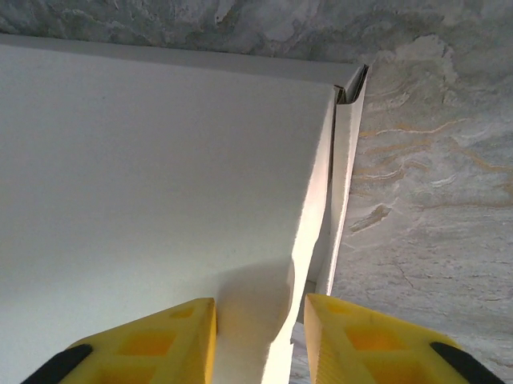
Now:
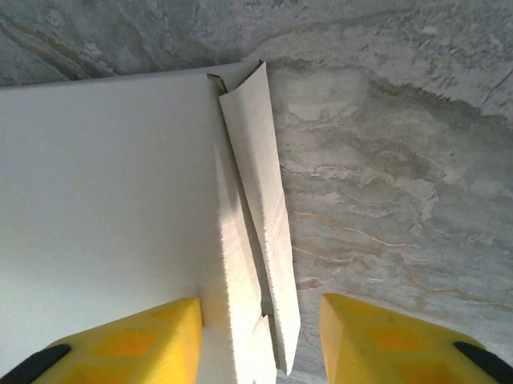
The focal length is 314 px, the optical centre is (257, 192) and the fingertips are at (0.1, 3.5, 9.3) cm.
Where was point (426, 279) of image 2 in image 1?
[500, 157]
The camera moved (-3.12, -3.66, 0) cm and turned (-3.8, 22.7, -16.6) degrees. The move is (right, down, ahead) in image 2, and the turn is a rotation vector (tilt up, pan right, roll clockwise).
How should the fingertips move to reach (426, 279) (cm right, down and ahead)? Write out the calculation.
Same point in image 1: (500, 157)
Lens distortion: small
Corrected for the turn = (500, 157) rotated by (3.8, -22.7, 16.6) degrees = (345, 187)
Parallax in y = 187 − 279 = -92 px
Pixels from centre = 187 − 192 = -5 px
Depth = (focal length × move down − pixels from centre × move ahead) ÷ parallax = (314 × (-3.66) − (-5) × 0) ÷ (-92) = (-1149.24 − 0) ÷ (-92) = -1149.24 ÷ (-92) = 12.5 cm
Right of the camera = (x − centre x) × depth ÷ focal length = (426 − 257) × 12.5 ÷ 314 = 6.7 cm
Down from the camera = (y − centre y) × depth ÷ focal length = (279 − 192) × 12.5 ÷ 314 = 3.5 cm
Offset = (right, down, depth) − fingertips = (6.7, 3.5, 12.5) − (0.1, 3.5, 9.3) = (6.6, 0.0, 3.2) cm
Between the fingers? no
